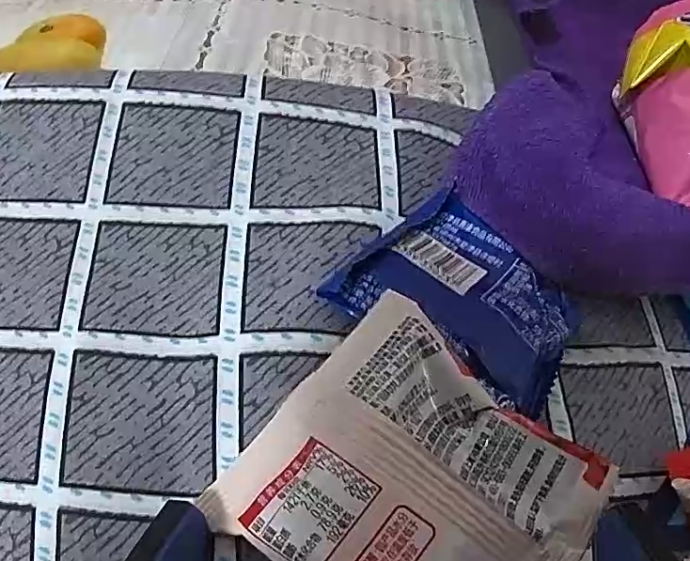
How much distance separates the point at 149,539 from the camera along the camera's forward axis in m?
0.091

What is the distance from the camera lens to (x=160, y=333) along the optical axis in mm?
136

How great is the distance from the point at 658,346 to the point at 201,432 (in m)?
0.134

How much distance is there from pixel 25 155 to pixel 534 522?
6.67 inches

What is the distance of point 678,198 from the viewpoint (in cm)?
18.9

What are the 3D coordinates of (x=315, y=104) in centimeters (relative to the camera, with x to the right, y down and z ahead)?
(-1.0, -5.6, 18.0)

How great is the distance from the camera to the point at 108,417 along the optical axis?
123 mm

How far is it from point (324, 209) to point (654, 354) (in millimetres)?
107

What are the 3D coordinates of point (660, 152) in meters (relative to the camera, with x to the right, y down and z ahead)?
(0.116, -0.051, 0.190)

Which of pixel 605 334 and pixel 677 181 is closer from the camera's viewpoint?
pixel 605 334

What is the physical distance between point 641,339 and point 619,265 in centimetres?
2.8

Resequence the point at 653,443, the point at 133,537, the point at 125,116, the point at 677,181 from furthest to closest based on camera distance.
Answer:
1. the point at 677,181
2. the point at 125,116
3. the point at 653,443
4. the point at 133,537

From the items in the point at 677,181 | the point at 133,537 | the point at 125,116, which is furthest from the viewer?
the point at 677,181

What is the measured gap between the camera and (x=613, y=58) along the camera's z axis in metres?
0.253

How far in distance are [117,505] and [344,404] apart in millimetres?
56

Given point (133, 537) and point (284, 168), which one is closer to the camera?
point (133, 537)

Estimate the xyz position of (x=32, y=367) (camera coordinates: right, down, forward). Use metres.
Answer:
(-0.077, 0.019, 0.126)

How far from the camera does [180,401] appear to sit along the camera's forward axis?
0.128 metres

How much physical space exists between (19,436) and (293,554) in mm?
71

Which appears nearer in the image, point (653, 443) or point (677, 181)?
point (653, 443)

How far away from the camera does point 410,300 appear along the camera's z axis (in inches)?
5.26

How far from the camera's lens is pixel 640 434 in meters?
0.141

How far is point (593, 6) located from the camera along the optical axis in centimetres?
27.2
